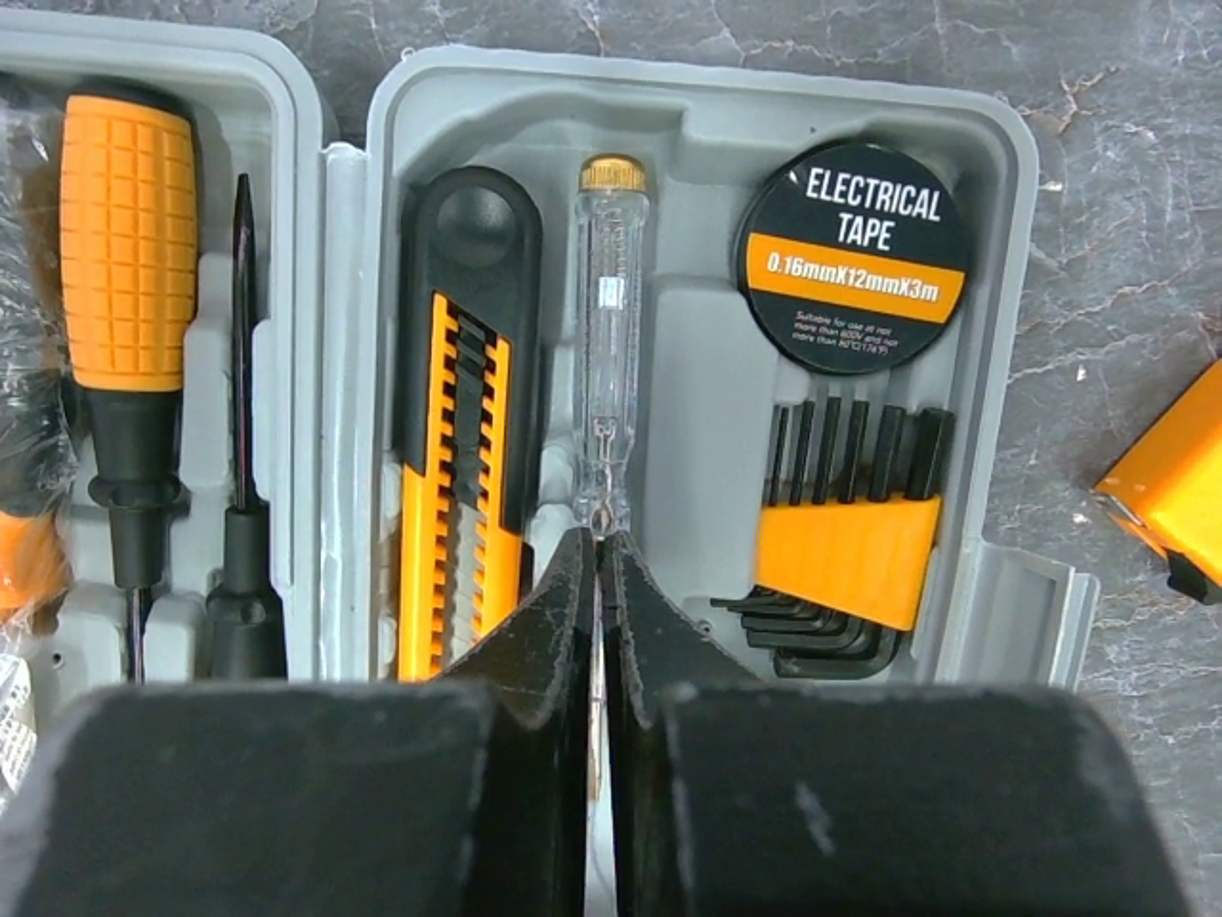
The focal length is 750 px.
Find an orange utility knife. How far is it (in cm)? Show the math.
Pixel: (472, 230)
Endpoints: (396, 422), (539, 424)
Apparent size = √((539 − 396)² + (424 − 422)²) = 143 px
Real size ≈ 2.8 cm
Depth = focal length × real size / apparent size = 750 × 2.8 / 143 = 14.7 cm
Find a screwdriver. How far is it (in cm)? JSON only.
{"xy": [128, 247], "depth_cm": 13.7}
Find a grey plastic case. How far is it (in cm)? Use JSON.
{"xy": [711, 132], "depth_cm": 13.6}
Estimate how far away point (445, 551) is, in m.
0.15
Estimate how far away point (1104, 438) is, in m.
0.17
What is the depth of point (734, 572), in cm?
15.3
